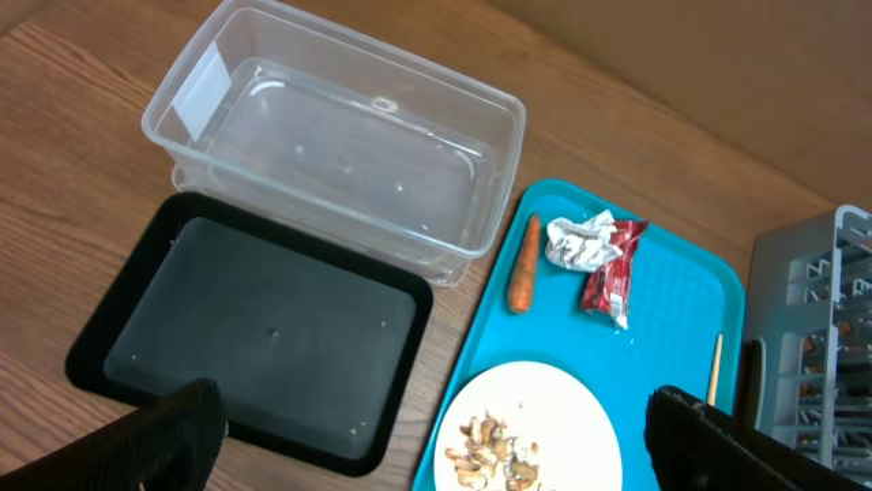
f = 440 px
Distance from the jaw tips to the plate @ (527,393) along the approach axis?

0.271 metres.

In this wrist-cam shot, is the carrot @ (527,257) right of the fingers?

Yes.

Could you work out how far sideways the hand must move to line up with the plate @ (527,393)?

0.092 metres to the right.

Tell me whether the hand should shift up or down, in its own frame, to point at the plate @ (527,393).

Down.

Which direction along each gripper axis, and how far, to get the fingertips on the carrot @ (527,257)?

0.099 metres to the right, 0.153 metres down and 0.366 metres forward.

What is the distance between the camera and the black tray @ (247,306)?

0.425 metres.

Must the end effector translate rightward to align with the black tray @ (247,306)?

No.

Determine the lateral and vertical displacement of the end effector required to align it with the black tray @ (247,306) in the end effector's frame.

0.184 metres to the left and 0.166 metres down.

